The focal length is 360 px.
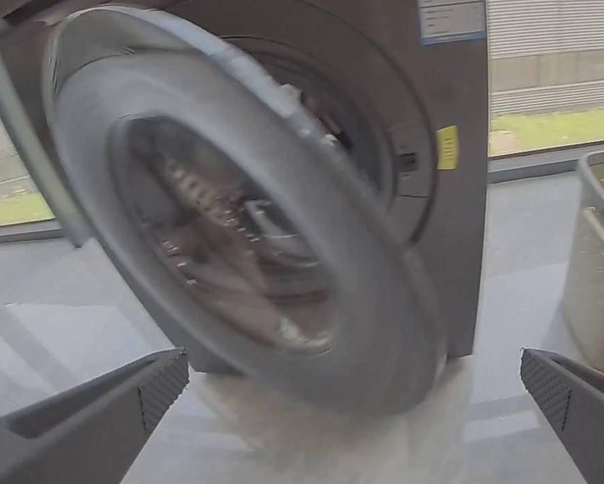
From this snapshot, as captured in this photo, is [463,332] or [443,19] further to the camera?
[463,332]

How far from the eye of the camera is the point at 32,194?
1.417 meters

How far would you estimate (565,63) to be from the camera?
0.792 meters

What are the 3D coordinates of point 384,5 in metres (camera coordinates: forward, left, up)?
(0.275, -0.072, 0.213)

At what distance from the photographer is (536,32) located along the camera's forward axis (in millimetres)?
731

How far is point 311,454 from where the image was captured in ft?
2.003

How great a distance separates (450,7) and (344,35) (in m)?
0.106

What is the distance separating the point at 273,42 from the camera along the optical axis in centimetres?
31.5

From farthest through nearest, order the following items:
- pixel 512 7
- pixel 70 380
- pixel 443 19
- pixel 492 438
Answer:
pixel 70 380
pixel 512 7
pixel 492 438
pixel 443 19

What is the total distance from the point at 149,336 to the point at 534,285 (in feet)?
3.107

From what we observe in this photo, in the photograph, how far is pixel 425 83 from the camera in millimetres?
321

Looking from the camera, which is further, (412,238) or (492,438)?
(492,438)

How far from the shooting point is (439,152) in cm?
37.0

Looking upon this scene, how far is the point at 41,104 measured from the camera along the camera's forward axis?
0.383 m

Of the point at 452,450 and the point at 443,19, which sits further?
the point at 452,450

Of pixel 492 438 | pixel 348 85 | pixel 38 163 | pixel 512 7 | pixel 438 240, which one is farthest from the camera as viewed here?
pixel 38 163

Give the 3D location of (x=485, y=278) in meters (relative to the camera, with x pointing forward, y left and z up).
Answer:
(0.782, -0.426, -0.098)

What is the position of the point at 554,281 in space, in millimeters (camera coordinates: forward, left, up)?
(712, -571, -112)

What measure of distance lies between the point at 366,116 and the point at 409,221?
0.154 metres

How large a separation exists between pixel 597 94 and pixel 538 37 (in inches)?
12.48

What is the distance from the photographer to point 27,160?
107.9cm

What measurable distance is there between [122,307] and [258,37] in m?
0.940

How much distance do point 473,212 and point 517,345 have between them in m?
0.397
